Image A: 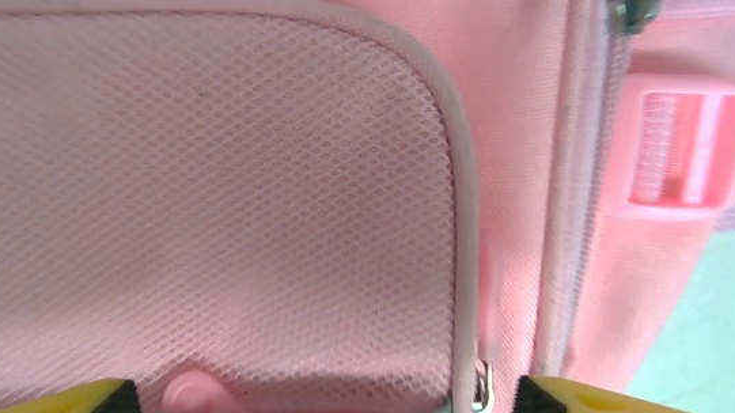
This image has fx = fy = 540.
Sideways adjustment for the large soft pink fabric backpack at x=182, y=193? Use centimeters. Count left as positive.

+2.9

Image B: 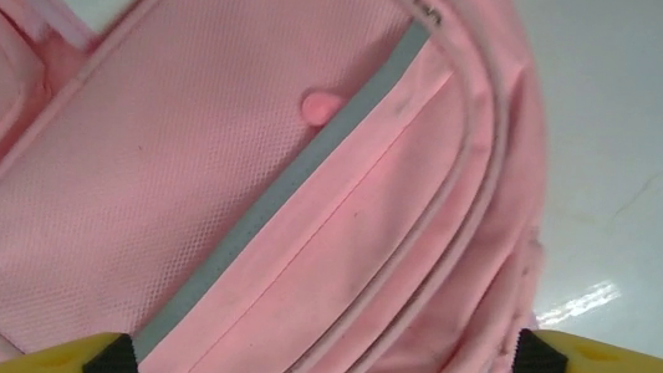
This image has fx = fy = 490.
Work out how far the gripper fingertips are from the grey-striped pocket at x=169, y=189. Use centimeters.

13.0

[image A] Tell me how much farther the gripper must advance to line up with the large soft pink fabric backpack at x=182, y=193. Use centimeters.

2.8

